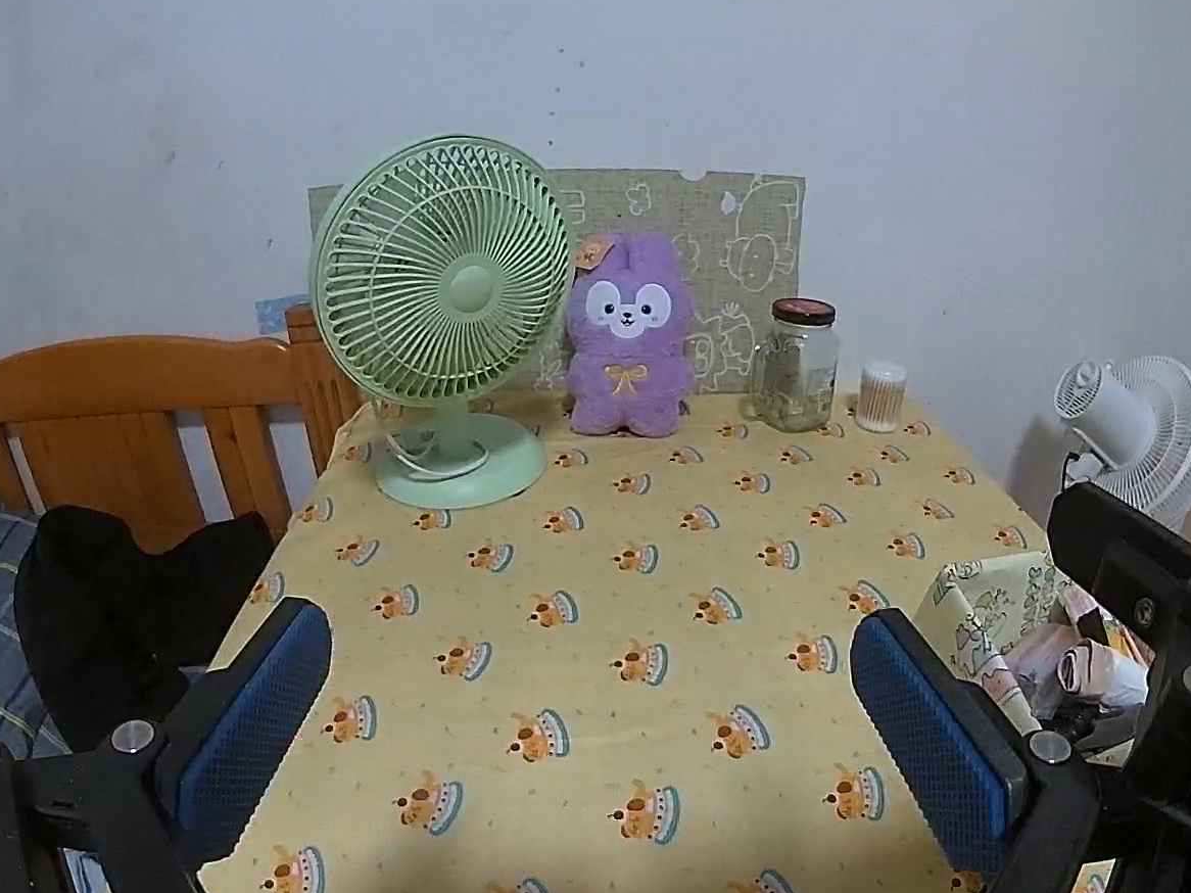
In terms of distance from the viewer, the green fan is, compared with the purple plush toy, closer.
Carrying the purple plush toy to the green fan means a horizontal move to the left in the frame.
